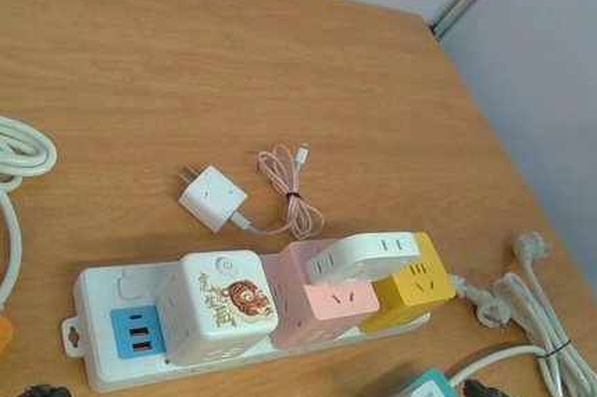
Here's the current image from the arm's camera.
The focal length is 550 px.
Tap the white wall adapter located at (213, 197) on its right side, camera view. Does the white wall adapter end up farther or closer, relative to the white power strip?

closer

Relative to the white power strip, is steering to the left a move away from or toward it?

toward

